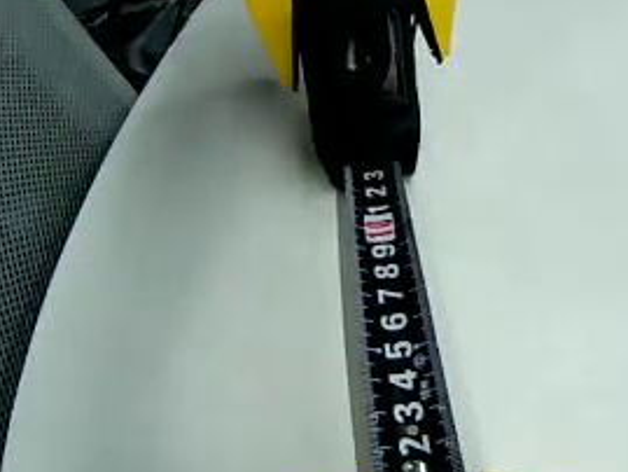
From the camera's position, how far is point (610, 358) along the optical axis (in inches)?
5.20

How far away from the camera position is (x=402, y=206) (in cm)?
17.8

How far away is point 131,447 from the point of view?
14.6cm

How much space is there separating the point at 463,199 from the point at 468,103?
74 mm

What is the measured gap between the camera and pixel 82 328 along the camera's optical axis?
185mm

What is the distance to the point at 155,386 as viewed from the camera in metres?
0.160

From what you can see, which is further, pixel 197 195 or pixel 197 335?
pixel 197 195

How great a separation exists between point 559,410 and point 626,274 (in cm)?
6.1

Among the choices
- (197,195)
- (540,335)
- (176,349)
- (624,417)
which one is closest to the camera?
(624,417)

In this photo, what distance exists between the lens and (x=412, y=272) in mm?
158

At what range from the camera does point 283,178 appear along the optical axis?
222 millimetres

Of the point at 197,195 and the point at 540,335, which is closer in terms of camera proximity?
the point at 540,335

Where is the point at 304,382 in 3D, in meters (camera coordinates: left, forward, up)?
(0.004, 0.151, -0.045)

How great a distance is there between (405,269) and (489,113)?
0.116 meters

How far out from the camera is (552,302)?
151 mm

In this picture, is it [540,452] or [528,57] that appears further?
[528,57]

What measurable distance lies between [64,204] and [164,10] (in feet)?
4.636

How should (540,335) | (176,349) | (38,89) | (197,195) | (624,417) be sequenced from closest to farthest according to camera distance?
(624,417) → (540,335) → (176,349) → (197,195) → (38,89)

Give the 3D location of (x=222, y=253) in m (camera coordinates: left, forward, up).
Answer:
(0.037, 0.197, -0.007)

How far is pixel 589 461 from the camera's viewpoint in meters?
0.113

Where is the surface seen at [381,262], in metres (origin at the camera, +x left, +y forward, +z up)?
(-0.022, 0.163, -0.009)

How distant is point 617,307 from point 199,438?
0.144m

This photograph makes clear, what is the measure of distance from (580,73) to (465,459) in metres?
0.229
